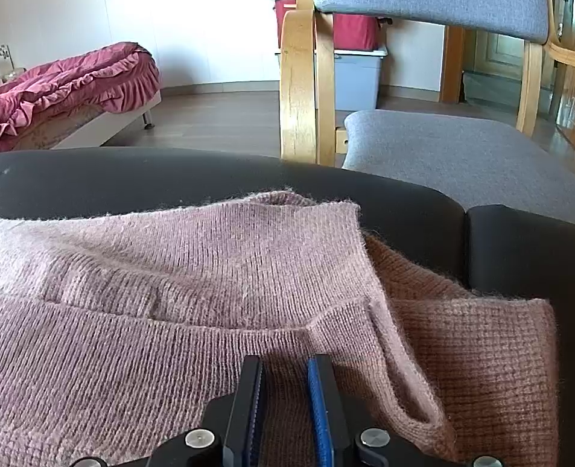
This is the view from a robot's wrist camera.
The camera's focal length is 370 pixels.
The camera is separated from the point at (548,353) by 10.5 cm.
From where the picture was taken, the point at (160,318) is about 13.3 cm away.
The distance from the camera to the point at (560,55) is 49.6 cm.
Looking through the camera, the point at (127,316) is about 13.2 cm away.
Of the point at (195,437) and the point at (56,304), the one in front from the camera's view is the point at (195,437).
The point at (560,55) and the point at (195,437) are 78.7 cm apart.
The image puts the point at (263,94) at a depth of 228.3 cm.
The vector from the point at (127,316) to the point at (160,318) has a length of 1.4 cm.
